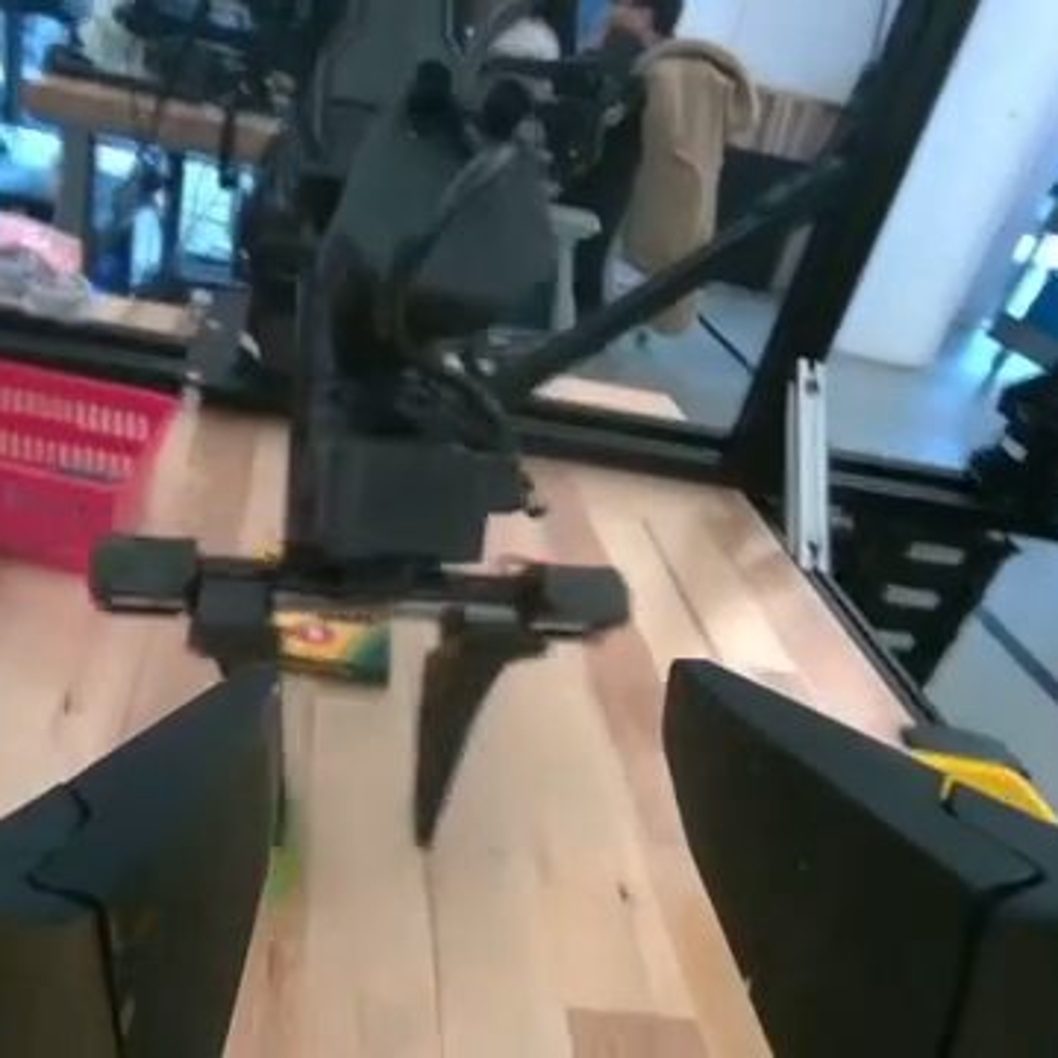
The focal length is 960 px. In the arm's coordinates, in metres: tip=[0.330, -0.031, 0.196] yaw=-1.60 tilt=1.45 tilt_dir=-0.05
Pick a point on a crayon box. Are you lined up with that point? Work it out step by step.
Crayon box: pixel (330, 642)
Where the gripper would land, going straight down: below the image
Error right in the image ≈ -0.009 m
Error up in the image ≈ 0.287 m
Image right, in the arm's axes = (cos(yaw), sin(yaw)) = (cos(-1.60), sin(-1.60)) = (-0.029, -1.000)
Image up, in the arm's axes = (-sin(yaw), cos(yaw)) = (1.000, -0.029)
Move = error right × image right + error up × image up = -0.009 × (-0.029, -1.000) + 0.287 × (1.000, -0.029) = (0.287, 0.001) m
New position = tip + move = (0.330, -0.031) + (0.287, 0.001) = (0.617, -0.030) m
Length of the move = √(0.287² + 0.001²) = 0.287 m
Lined up (within 0.02 m)? 0.287 ≥ 0.02, so no
